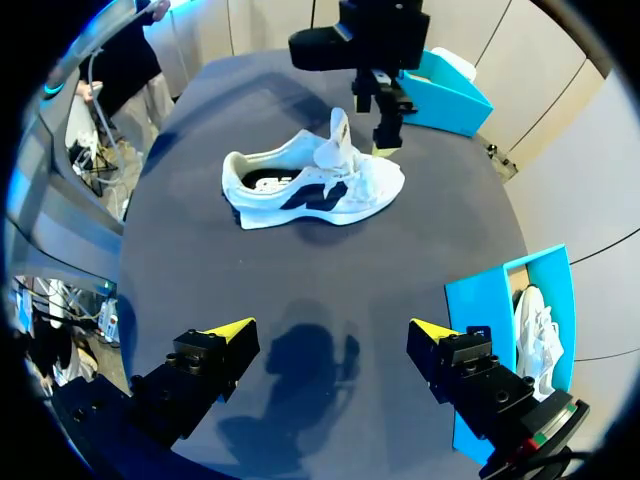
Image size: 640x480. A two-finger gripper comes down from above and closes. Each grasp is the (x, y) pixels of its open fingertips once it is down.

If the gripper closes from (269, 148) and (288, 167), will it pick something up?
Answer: Yes

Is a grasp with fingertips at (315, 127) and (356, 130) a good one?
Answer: Yes

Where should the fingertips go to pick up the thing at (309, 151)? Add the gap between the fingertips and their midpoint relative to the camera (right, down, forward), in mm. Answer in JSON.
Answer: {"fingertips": [[321, 131], [353, 131]], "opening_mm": 42, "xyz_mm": [5, -151, 247]}

